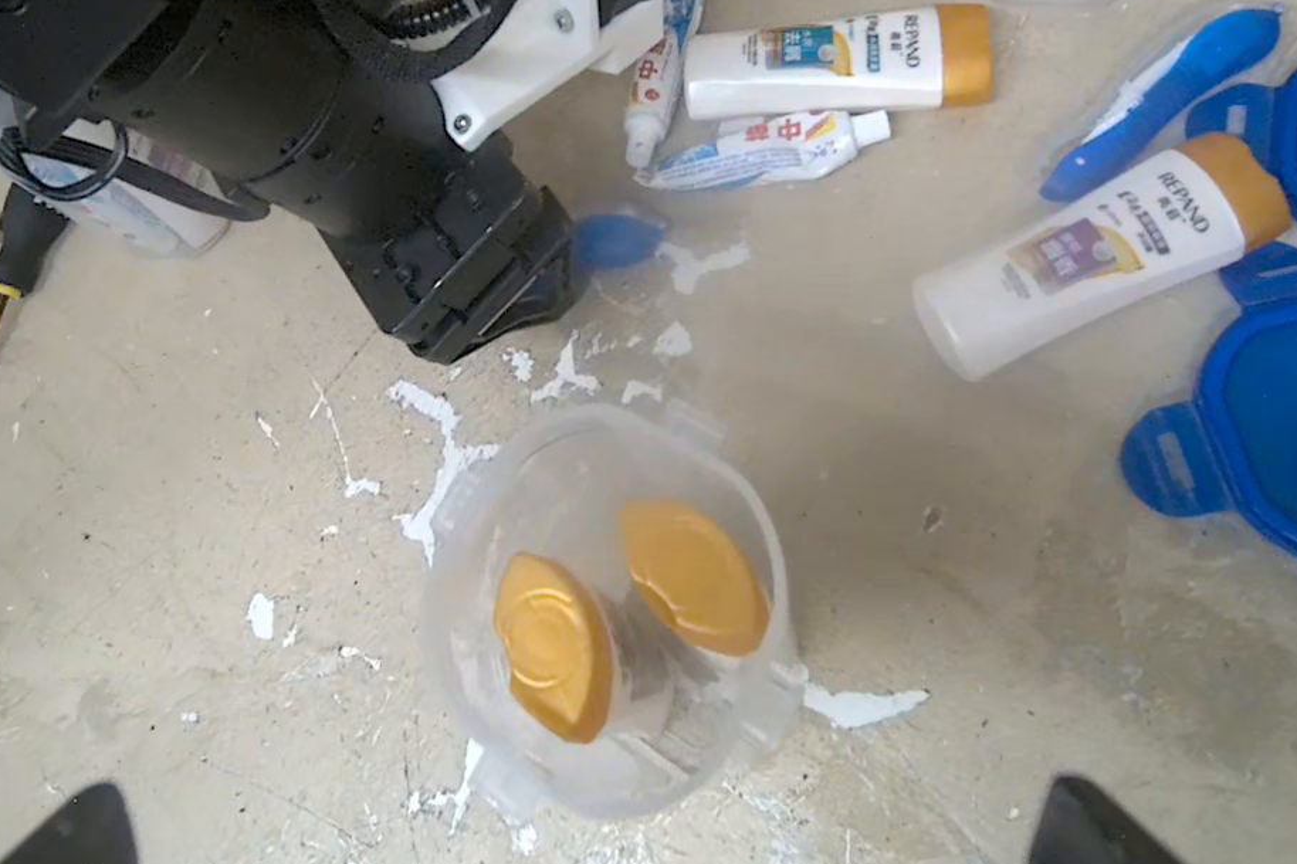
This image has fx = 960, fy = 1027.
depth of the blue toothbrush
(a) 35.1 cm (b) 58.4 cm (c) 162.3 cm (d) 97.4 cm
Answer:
(a)
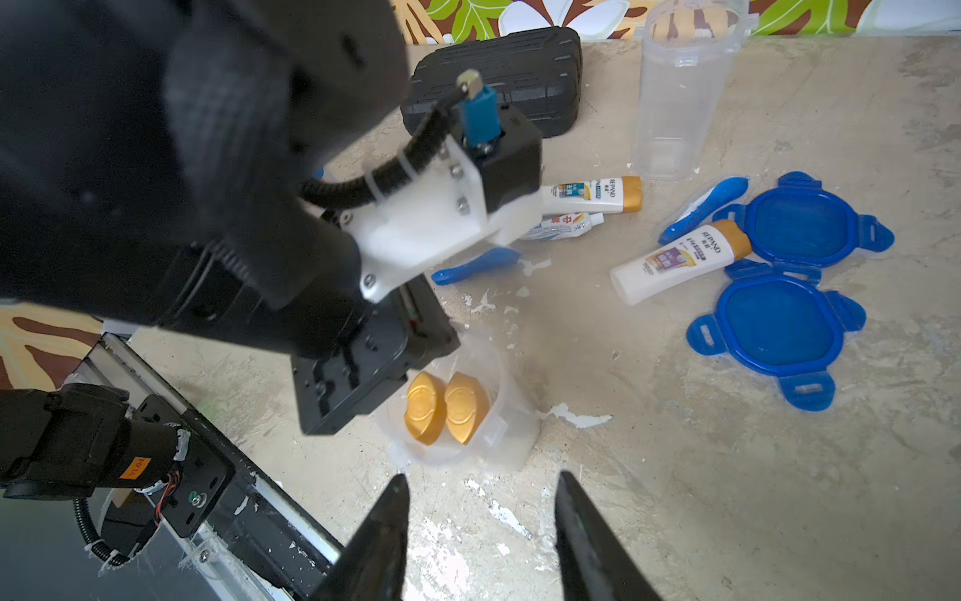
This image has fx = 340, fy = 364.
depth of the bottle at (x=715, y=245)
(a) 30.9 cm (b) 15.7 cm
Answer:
(a)
